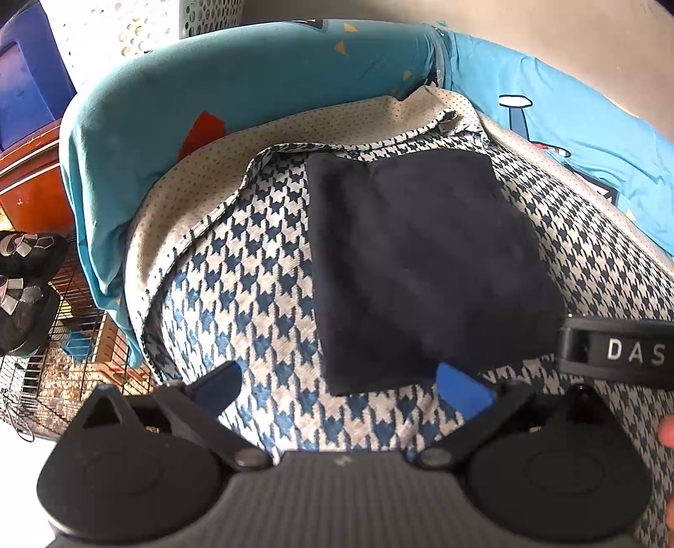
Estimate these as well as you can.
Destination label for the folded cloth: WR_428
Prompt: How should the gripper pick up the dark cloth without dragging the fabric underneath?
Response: Pinch one corner and lift gently.

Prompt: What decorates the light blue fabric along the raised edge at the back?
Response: It has scattered cartoon-like shapes on it, including small orange-yellow triangles and a red patch.

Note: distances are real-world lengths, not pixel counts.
Prompt: Say how far the point at (278, 273) is from the point at (405, 437). Answer in a sentence.
Response: Measured in 3D, the distance from the point at (278, 273) to the point at (405, 437) is 14.3 cm.

Prompt: As seen in the photo, which lies farther from the camera: the blue-and-white houndstooth cover seen at (252, 286) or the point at (76, 327)? Answer in a sentence.
Response: As for the blue-and-white houndstooth cover seen at (252, 286) and the point at (76, 327), the farther away is the point at (76, 327).

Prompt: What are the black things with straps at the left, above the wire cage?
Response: They are a pair of black shoes or sandals with decorated straps.

Prompt: whats closer to the camera the point at (405, 437) or the point at (598, 303)
Answer in a sentence.
Response: Between the point at (405, 437) and the point at (598, 303), the one closer to the camera is the point at (405, 437).

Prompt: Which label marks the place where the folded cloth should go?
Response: WR_428

Prompt: The point at (152, 63): more than 32 cm from the lens or not?
Response: no

